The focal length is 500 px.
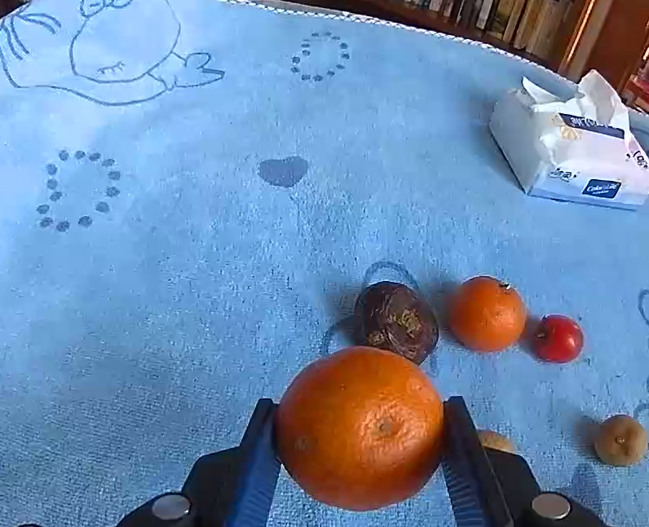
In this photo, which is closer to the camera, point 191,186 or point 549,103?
point 191,186

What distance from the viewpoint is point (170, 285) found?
9.29 inches

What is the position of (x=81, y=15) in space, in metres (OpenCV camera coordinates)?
(-0.175, -0.176, 0.295)

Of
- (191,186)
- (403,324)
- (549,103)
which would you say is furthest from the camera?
(549,103)

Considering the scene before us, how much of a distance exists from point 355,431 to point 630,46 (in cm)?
148.8

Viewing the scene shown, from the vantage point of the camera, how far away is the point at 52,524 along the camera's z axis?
150 mm

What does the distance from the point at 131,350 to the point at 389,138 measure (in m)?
0.238

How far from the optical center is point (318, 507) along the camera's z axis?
175 millimetres

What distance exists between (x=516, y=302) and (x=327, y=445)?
16.3 centimetres

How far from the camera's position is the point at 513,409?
0.730ft

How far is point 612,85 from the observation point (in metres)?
1.226

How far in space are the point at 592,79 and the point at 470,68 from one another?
0.386 feet

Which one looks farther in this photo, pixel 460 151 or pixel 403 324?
pixel 460 151

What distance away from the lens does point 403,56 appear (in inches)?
17.06

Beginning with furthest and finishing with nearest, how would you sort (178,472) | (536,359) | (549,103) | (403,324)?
(549,103) > (536,359) > (403,324) > (178,472)

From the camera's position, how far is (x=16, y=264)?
217 millimetres

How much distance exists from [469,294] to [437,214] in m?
0.085

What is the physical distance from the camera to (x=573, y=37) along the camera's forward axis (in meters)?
1.090

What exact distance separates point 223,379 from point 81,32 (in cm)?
26.8

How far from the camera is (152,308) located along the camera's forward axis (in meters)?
0.225

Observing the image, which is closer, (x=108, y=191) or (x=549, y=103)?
(x=108, y=191)

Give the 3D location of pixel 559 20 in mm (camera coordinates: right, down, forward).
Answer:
(588, -631, 1075)

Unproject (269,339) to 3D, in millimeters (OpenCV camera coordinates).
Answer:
(-25, 34, 227)
